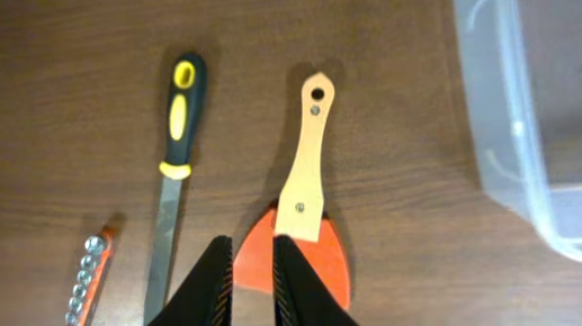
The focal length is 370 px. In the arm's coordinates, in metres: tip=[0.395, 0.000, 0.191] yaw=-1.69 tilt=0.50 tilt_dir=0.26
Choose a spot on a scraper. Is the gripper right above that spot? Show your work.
Scraper: pixel (305, 162)
Where the gripper would land: (302, 170)
Gap right in the picture ≈ 0.003 m
Gap up in the picture ≈ 0.006 m
Picture right, in the arm's axes = (cos(yaw), sin(yaw)) = (cos(-1.69), sin(-1.69)) = (-0.119, -0.993)
Picture up, in the arm's axes = (-sin(yaw), cos(yaw)) = (0.993, -0.119)
Move = gap right × picture right + gap up × picture up = 0.003 × (-0.119, -0.993) + 0.006 × (0.993, -0.119) = (0.006, -0.004) m
Goal = tip + move = (0.395, 0.000) + (0.006, -0.004) = (0.401, -0.004) m
Distance to move = √(0.006² + (-0.004)²) = 0.007 m
Lined up (within 0.02 m)? 0.007 < 0.02, so yes
